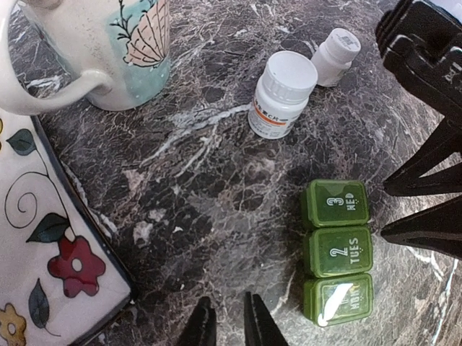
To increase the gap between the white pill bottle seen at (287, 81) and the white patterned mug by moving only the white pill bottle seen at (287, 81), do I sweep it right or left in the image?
right
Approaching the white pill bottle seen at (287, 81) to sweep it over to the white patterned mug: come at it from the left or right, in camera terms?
right
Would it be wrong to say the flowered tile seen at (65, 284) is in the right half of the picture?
yes
